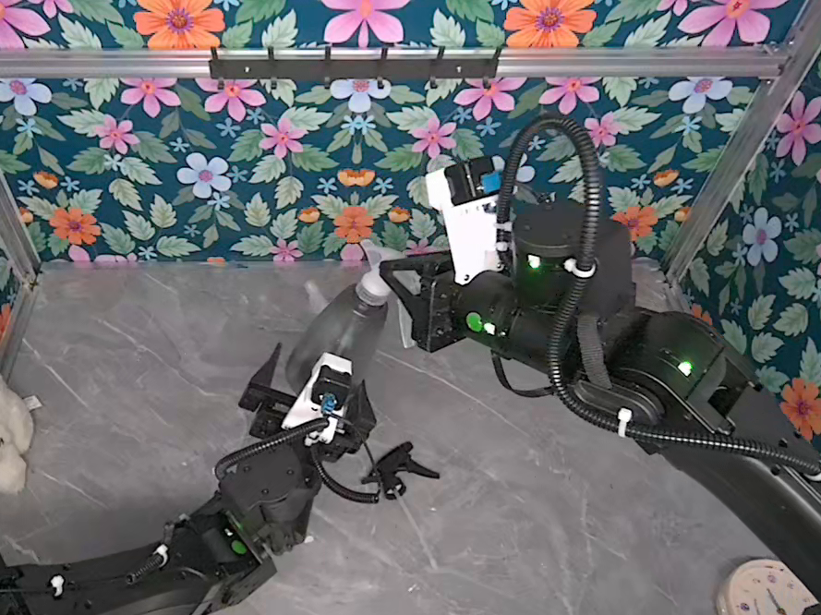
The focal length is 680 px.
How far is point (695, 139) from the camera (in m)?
1.072
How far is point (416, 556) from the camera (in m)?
0.887
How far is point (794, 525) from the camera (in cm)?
41.0
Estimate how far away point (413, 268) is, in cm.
57.1
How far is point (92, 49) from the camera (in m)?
0.946
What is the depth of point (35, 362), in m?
1.106
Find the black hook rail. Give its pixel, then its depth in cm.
(441, 68), 93.6 cm
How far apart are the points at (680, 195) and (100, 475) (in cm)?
104.0
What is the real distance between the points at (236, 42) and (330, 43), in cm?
13.1
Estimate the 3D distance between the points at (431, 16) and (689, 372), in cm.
67.8
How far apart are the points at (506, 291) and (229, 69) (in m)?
0.607
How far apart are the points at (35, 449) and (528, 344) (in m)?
0.781
